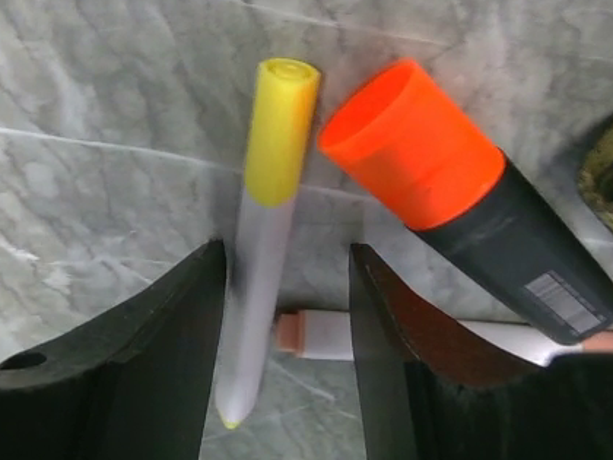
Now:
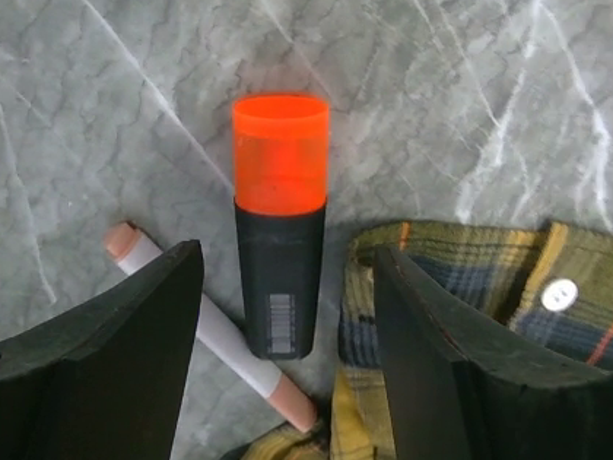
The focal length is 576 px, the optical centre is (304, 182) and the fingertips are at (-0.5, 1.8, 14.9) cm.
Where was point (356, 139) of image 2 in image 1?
[496, 61]
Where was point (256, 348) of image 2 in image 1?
[559, 338]
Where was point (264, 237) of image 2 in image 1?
[466, 241]
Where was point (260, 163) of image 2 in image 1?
[395, 177]
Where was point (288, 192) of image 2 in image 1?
[448, 183]
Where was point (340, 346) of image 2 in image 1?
out of view
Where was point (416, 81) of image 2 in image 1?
out of view
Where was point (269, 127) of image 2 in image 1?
[371, 136]
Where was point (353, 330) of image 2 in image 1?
out of view
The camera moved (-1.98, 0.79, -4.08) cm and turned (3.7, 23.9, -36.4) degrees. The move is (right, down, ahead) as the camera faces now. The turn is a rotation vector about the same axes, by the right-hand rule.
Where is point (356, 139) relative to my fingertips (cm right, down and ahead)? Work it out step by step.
Match in image 1: (496, 61)
Lens distortion: small
Without the rotation = (496, 61) rotated by (-3.7, -23.9, 36.4) degrees = (284, 160)
Disparity in x = 284 - 356 = -72 px
Pixels from centre = 284 - 304 = -20 px
Depth = (focal length * move right - pixels from centre * move ahead) / disparity = (576 * (-1.98) - (-20) * (-4.08)) / (-72) = (-1140.48 - 81.6) / (-72) = -1222.08 / (-72) = 17.0 cm
Right of the camera = (x - centre x) * depth / focal length = (356 - 304) * 17.0 / 576 = 1.5 cm
Down from the camera = (y - centre y) * depth / focal length = (139 - 182) * 17.0 / 576 = -1.3 cm
Offset = (right, down, depth) - fingertips = (1.5, -1.3, 17.0) - (-0.5, 1.8, 14.9) = (2.0, -3.1, 2.1) cm
Would closing now pinch that exact spot? no
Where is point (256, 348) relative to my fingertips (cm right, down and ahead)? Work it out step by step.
Match in image 1: (559, 338)
Lens distortion: small
Without the rotation = (559, 338) rotated by (-3.7, -23.9, 36.4) degrees = (175, 413)
Disparity in x = 175 - 256 = -81 px
Pixels from centre = 175 - 304 = -129 px
Depth = (focal length * move right - pixels from centre * move ahead) / disparity = (576 * (-1.98) - (-129) * (-4.08)) / (-81) = (-1140.48 - 526.32) / (-81) = -1666.8 / (-81) = 20.6 cm
Right of the camera = (x - centre x) * depth / focal length = (256 - 304) * 20.6 / 576 = -1.7 cm
Down from the camera = (y - centre y) * depth / focal length = (348 - 182) * 20.6 / 576 = 5.9 cm
Offset = (right, down, depth) - fingertips = (-1.7, 5.9, 20.6) - (-0.5, 1.8, 14.9) = (-1.2, 4.1, 5.7) cm
Would closing now pinch that exact spot? no
